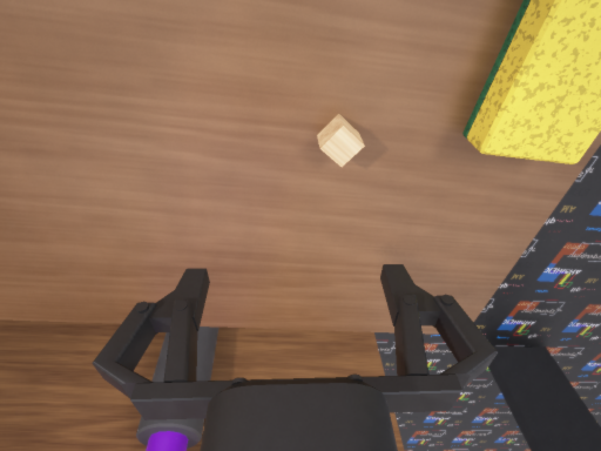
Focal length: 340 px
Of the sponge at (544,85) and point (499,350), which one is farther from the camera?
Answer:
point (499,350)
If you measured straight from the sponge at (544,85) to point (0,146) with a ruler, what would you get (inches)?
Answer:
13.5 inches
How far apart, point to point, are the block at (339,140) and point (508,72) (inches)?
Answer:
4.1 inches
Is the block at (339,140) more in the foreground than point (594,260)?
Answer:
yes
If you measured from the camera, would point (508,72) or point (373,188) be closer?
Answer:
point (508,72)
Guess how far point (141,215) is from the lens. Use inches.
Answer:
10.7 inches
